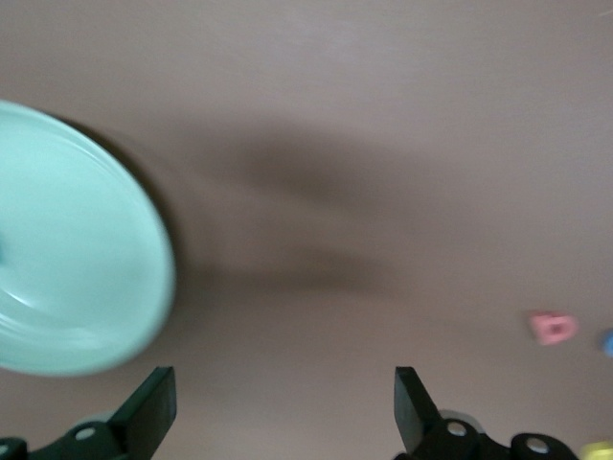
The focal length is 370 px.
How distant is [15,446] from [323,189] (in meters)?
0.205

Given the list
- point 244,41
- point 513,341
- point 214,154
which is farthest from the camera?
point 513,341

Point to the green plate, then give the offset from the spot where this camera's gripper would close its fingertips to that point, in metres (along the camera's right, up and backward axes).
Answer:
(78, 248), offset (-0.158, 0.052, -0.103)

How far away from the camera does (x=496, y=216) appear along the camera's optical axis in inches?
10.63

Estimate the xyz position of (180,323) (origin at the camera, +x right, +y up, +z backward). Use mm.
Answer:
(-104, -72, -299)

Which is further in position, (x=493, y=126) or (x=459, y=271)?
(x=459, y=271)

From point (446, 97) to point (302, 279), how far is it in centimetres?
16.3

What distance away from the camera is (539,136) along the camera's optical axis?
0.250 meters

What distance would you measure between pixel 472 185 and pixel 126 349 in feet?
0.922

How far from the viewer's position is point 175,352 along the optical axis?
30.9 centimetres

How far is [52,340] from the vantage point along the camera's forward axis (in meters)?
0.287

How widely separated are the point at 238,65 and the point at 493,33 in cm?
16.0

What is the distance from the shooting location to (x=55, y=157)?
243 millimetres

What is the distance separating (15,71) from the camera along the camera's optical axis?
0.232 meters

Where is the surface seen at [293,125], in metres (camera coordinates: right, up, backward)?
(-0.011, 0.072, -0.246)

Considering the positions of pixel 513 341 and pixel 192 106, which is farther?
pixel 513 341

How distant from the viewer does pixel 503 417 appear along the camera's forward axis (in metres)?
0.339

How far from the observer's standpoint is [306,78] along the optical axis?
0.773 ft
